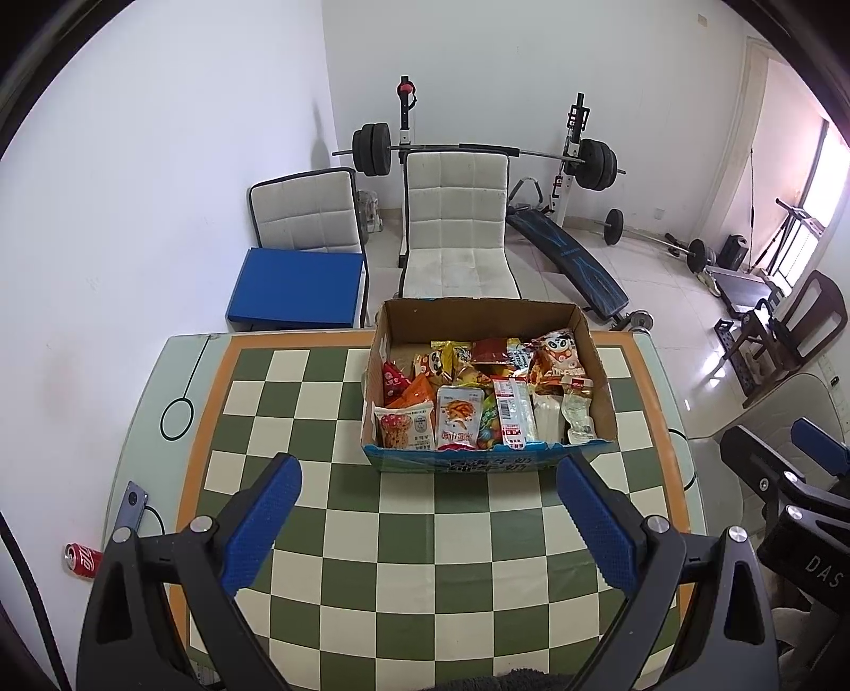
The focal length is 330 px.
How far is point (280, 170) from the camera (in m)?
1.105
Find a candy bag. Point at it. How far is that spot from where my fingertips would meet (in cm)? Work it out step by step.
Where the fingertips would meet: pixel (425, 448), depth ≈ 13.1 cm
Candy bag: pixel (405, 428), depth ≈ 43.6 cm
Ahead = object depth − fingertip depth = 43.6 − 13.1 = 30.5 cm
Right of the fingertips ≈ -2.7 cm
Down from the fingertips ≈ 5.3 cm
Distance = √(ahead² + right² + down²) = √(30.5² + (-2.7)² + 5.3²) = 31.1 cm
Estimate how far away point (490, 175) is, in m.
1.041
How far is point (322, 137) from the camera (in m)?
1.458
